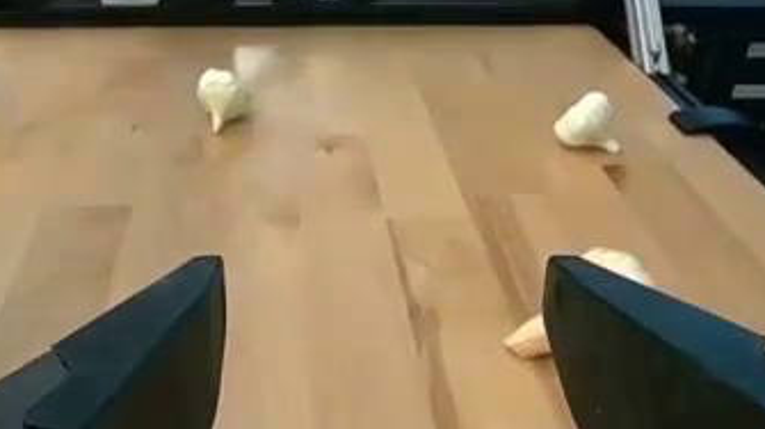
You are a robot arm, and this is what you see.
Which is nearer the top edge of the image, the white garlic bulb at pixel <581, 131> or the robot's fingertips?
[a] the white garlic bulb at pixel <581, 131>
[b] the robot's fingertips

a

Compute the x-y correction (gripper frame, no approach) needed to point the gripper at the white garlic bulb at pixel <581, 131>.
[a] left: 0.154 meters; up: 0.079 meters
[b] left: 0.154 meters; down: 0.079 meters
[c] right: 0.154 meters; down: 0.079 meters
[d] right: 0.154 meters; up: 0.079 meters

c

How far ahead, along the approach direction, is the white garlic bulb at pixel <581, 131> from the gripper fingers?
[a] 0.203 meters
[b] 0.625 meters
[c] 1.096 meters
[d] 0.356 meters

d

